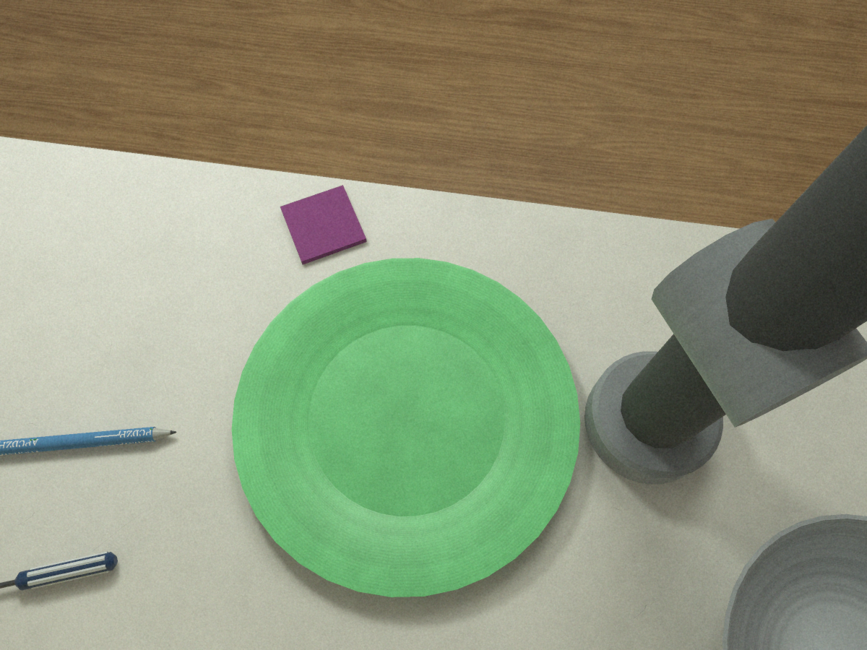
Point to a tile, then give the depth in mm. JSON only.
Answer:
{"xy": [323, 224], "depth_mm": 605}

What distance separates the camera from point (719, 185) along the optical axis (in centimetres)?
141.1

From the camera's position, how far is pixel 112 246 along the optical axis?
602 millimetres

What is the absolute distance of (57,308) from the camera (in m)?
0.580

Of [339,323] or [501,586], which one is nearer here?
[501,586]

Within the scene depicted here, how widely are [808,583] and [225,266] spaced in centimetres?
50.9

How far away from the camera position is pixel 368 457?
53.0cm

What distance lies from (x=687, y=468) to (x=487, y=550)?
154 millimetres

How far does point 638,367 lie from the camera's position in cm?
52.6

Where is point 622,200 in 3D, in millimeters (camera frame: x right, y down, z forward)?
(376, -248, 1396)

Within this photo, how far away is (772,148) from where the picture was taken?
144.6 cm

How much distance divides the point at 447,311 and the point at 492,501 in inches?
6.10

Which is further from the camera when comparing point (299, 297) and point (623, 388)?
point (299, 297)

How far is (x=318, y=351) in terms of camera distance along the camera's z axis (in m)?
0.558

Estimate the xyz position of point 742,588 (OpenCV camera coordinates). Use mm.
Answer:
(206, 175, 467)

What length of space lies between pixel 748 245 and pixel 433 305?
0.280 meters

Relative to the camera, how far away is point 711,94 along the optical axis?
1.498m

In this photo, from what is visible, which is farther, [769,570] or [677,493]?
[677,493]
